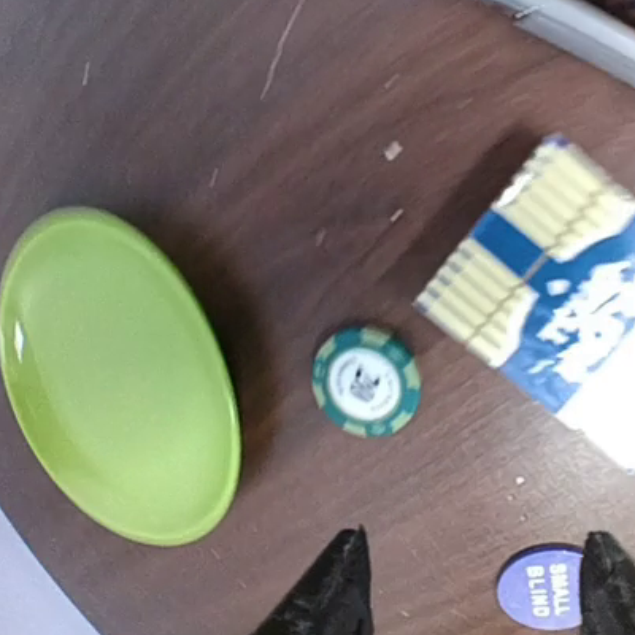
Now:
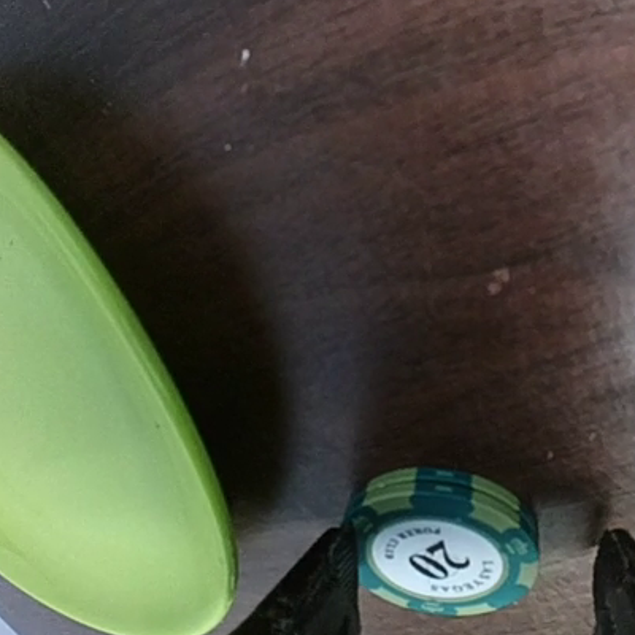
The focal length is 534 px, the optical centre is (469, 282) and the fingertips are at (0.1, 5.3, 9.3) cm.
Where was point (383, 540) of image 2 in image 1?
[333, 380]
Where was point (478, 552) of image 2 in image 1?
[380, 367]
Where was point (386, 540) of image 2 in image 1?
[335, 379]
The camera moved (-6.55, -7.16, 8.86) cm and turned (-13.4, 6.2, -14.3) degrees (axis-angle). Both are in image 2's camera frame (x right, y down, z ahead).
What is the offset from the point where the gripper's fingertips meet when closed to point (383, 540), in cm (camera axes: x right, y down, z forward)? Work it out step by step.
In image 1: (333, 380)
Lens distortion: large, but it mostly cancels out here
Corrected for the turn = (333, 380) rotated by (13.4, -6.2, 14.3) degrees = (266, 212)
Parallax in y = 212 - 540 = -328 px
Pixels from centre = 212 - 282 = -70 px
Depth = (focal length * move down - pixels from centre * move ahead) / parallax = (534 * (-7.16) - (-70) * 8.86) / (-328) = (-3823.44 - (-620.2)) / (-328) = -3203.24 / (-328) = 9.8 cm
Right of the camera: about -1.7 cm
Down from the camera: about 5.2 cm
From the fingertips = (right, down, depth) - fingertips = (-1.7, 5.2, 9.8) - (0.1, 5.3, 9.3) = (-1.8, -0.1, 0.5) cm
Would closing now pinch that exact spot? yes
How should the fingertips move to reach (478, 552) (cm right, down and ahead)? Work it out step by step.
In image 1: (380, 367)
Lens distortion: large, but it mostly cancels out here
Corrected for the turn = (380, 367) rotated by (13.4, -6.2, 14.3) degrees = (317, 211)
Parallax in y = 211 - 552 = -341 px
Pixels from centre = 211 - 282 = -71 px
Depth = (focal length * move down - pixels from centre * move ahead) / parallax = (534 * (-7.16) - (-71) * 8.86) / (-341) = (-3823.44 - (-629.06)) / (-341) = -3194.38 / (-341) = 9.4 cm
Right of the camera: about 0.2 cm
Down from the camera: about 5.2 cm
From the fingertips = (right, down, depth) - fingertips = (0.2, 5.2, 9.4) - (0.1, 5.3, 9.3) = (0.1, -0.1, 0.1) cm
Would closing now pinch that exact spot? yes
